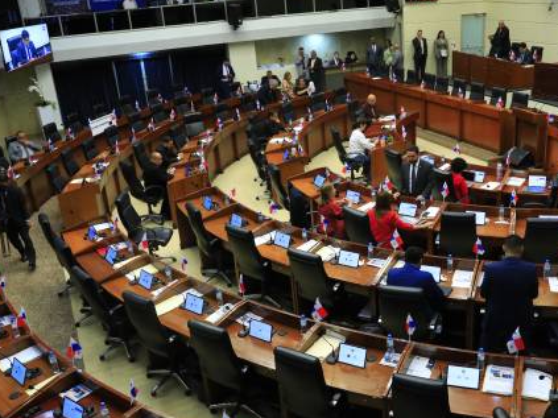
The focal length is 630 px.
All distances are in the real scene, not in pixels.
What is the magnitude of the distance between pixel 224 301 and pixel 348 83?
12.3m

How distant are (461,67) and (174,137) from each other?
9.51 metres

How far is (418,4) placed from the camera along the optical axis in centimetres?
1949

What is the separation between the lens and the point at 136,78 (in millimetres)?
20447

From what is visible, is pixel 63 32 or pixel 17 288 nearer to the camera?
pixel 17 288

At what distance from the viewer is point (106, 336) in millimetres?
7588

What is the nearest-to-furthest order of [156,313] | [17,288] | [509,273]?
[509,273], [156,313], [17,288]

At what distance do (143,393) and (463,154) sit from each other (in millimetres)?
8569

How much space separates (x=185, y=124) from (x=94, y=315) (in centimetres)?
693

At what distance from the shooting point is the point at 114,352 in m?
7.27

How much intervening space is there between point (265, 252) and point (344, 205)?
5.10ft

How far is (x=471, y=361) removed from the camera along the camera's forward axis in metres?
4.84

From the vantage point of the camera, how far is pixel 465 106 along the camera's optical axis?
13.0 m

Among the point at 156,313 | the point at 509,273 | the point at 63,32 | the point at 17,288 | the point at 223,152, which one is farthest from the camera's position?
the point at 63,32

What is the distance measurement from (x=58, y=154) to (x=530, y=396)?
10.6 meters

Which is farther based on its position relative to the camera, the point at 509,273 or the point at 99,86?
the point at 99,86

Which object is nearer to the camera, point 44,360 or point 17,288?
point 44,360

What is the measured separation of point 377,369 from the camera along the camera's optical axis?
16.3 ft

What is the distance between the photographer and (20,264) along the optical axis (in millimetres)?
9739

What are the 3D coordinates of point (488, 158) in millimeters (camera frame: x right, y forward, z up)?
(4181, 12257, 1004)

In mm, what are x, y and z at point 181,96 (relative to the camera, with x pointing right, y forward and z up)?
(-2625, 17625, 3047)

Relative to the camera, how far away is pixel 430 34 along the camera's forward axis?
19869 mm

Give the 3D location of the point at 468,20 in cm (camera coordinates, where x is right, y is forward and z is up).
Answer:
(613, 2000, 609)
